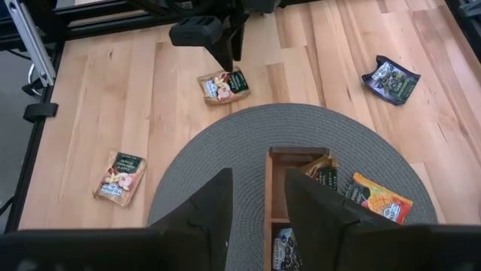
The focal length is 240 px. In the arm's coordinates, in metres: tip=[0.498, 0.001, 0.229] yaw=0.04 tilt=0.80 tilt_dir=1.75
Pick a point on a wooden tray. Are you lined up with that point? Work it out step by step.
Wooden tray: at (270, 187)
Spot straight below the gripper: (269, 220)
Error right in the picture ≈ 0.002 m
Error up in the picture ≈ 0.037 m
Picture right, in the arm's axes = (cos(yaw), sin(yaw)) = (cos(0.04), sin(0.04)) = (0.999, 0.040)
Picture up, in the arm's axes = (-sin(yaw), cos(yaw)) = (-0.040, 0.999)
Move = error right * picture right + error up * picture up = 0.002 * (0.999, 0.040) + 0.037 * (-0.040, 0.999) = (0.001, 0.037) m
New position = tip + move = (0.498, 0.001) + (0.001, 0.037) = (0.499, 0.038) m
Length of the move = sqrt(0.001^2 + 0.037^2) = 0.037 m
Lined up (within 0.02 m)? 0.037 >= 0.02, so no
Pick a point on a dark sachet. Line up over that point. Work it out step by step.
Dark sachet: at (391, 77)
Spot straight below the gripper: (269, 220)
Error right in the picture ≈ 0.195 m
Error up in the picture ≈ 0.208 m
Picture right, in the arm's axes = (cos(yaw), sin(yaw)) = (cos(0.04), sin(0.04)) = (0.999, 0.040)
Picture up, in the arm's axes = (-sin(yaw), cos(yaw)) = (-0.040, 0.999)
Move = error right * picture right + error up * picture up = 0.195 * (0.999, 0.040) + 0.208 * (-0.040, 0.999) = (0.186, 0.216) m
New position = tip + move = (0.498, 0.001) + (0.186, 0.216) = (0.684, 0.217) m
Length of the move = sqrt(0.186^2 + 0.216^2) = 0.285 m
Lined up already (within 0.02 m)? 0.285 >= 0.02, so no
